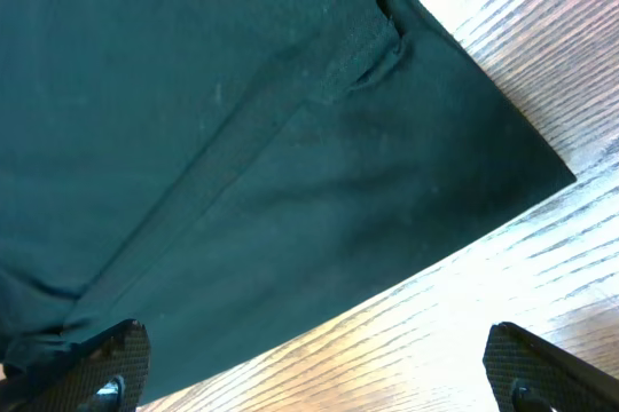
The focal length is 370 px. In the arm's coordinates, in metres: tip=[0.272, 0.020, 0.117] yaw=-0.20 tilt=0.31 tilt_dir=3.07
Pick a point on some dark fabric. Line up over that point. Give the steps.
Dark fabric: at (232, 158)
Going straight down, the gripper lands at: (386, 170)
Error right in the image ≈ -0.094 m
Error up in the image ≈ -0.004 m
Image right, in the arm's axes = (cos(yaw), sin(yaw)) = (cos(-0.20), sin(-0.20)) = (0.980, -0.199)
Image up, in the arm's axes = (-sin(yaw), cos(yaw)) = (0.199, 0.980)
Move = error right × image right + error up × image up = -0.094 × (0.980, -0.199) + (-0.004) × (0.199, 0.980) = (-0.093, 0.015) m
New position = tip + move = (0.272, 0.020) + (-0.093, 0.015) = (0.179, 0.035) m
Distance to move = √((-0.093)² + 0.015²) = 0.094 m
Lined up already (within 0.02 m)? 0.094 ≥ 0.02, so no
